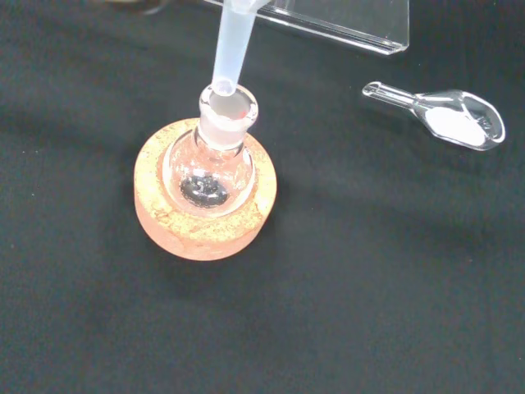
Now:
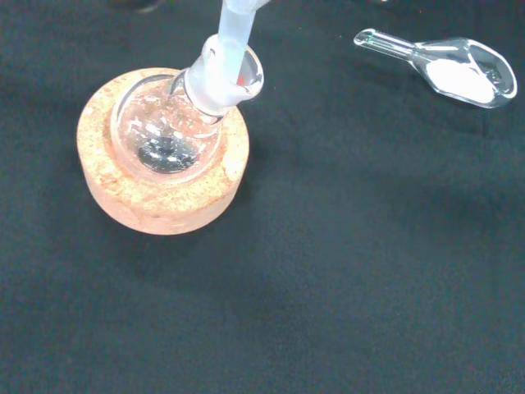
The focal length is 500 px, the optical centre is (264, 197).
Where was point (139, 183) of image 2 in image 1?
[186, 216]
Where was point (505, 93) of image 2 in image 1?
[494, 138]
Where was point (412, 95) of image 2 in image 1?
[413, 139]
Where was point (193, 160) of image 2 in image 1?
[230, 197]
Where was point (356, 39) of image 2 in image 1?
[364, 90]
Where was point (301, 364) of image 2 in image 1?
[321, 375]
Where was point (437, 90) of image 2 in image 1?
[435, 135]
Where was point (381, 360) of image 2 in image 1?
[389, 372]
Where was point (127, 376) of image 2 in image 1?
[174, 382]
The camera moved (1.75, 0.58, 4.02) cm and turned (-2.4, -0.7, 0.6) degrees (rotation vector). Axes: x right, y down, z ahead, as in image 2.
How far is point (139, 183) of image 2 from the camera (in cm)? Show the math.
Same point in image 1: (186, 216)
Lens distortion: small
Corrected for the turn = (186, 216) rotated by (2.4, 0.7, -0.6) degrees = (192, 196)
Parallax in x = 192 - 139 = 53 px
Pixels from centre = 192 - 264 = -72 px
Depth = (focal length * move right - pixels from centre * move ahead) / parallax = (500 * 1.75 - (-72) * 4.02) / 53 = (875 - (-289.44)) / 53 = 1164.44 / 53 = 22.0 cm
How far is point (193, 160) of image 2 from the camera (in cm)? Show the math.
Same point in image 1: (230, 197)
Lens distortion: small
Corrected for the turn = (230, 197) rotated by (2.4, 0.7, -0.6) degrees = (236, 176)
Parallax in x = 236 - 193 = 43 px
Pixels from centre = 236 - 264 = -28 px
Depth = (focal length * move right - pixels from centre * move ahead) / parallax = (500 * 1.75 - (-28) * 4.02) / 43 = (875 - (-112.56)) / 43 = 987.56 / 43 = 23.0 cm
